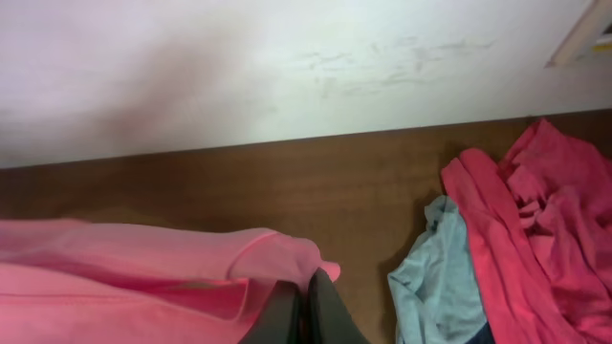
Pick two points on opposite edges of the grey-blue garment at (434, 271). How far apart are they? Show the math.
True size ~ 13.0 cm
Edge pixels: (388, 278), (472, 267)
Apparent size = sqrt((472 - 388)**2 + (278 - 267)**2) = 85 px
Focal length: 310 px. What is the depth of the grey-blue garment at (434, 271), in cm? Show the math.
Depth = focal length * true size / apparent size = 310 * 13.0 / 85 = 47.4 cm
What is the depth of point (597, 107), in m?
0.554
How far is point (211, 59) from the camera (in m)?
0.431
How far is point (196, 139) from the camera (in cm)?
60.6
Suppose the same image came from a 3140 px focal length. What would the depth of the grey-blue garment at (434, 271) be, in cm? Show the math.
Depth = focal length * true size / apparent size = 3140 * 13.0 / 85 = 480.2 cm
